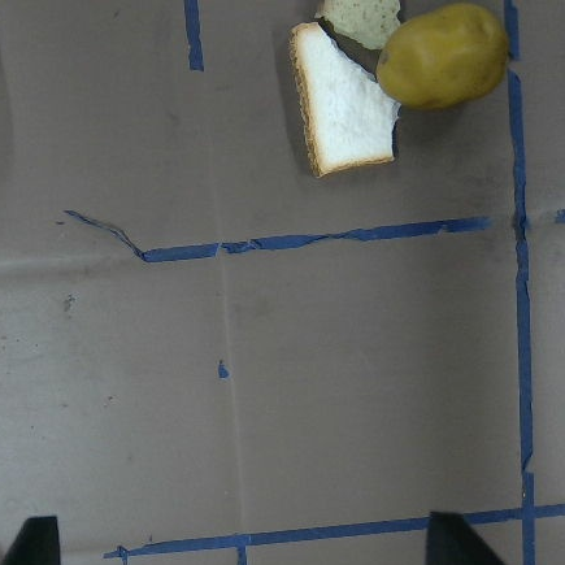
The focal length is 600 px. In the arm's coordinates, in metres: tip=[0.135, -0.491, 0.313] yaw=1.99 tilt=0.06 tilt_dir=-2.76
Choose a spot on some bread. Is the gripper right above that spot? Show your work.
Bread: pixel (351, 116)
Going straight down, the gripper lands at: (212, 363)
Gap right in the image: about 0.105 m
Gap up in the image: about 0.183 m
Image right, in the arm's axes = (cos(yaw), sin(yaw)) = (cos(1.99), sin(1.99)) = (-0.407, 0.913)
Image up, in the arm's axes = (-sin(yaw), cos(yaw)) = (-0.913, -0.407)
Move = gap right * image right + gap up * image up = 0.105 * (-0.407, 0.913) + 0.183 * (-0.913, -0.407) = (-0.210, 0.021) m
Target = tip + move = (0.135, -0.491) + (-0.210, 0.021) = (-0.075, -0.470) m
Distance to move = sqrt((-0.210)^2 + 0.021^2) = 0.211 m
Lined up (within 0.02 m)? 0.211 >= 0.02, so no
